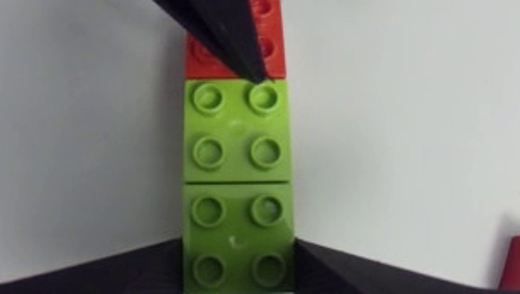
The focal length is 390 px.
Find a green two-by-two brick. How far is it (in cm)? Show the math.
Pixel: (237, 168)
Edge pixels: (185, 187), (289, 185)
Size in the image = sqrt((289 - 185)**2 + (187 - 185)**2) = 104 px
Real size ~ 2.9 cm
Distance = focal length * real size / size in the image = 390 * 2.9 / 104 = 10.9 cm
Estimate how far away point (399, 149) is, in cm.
14.4
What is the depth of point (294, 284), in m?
0.10
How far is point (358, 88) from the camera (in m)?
0.15
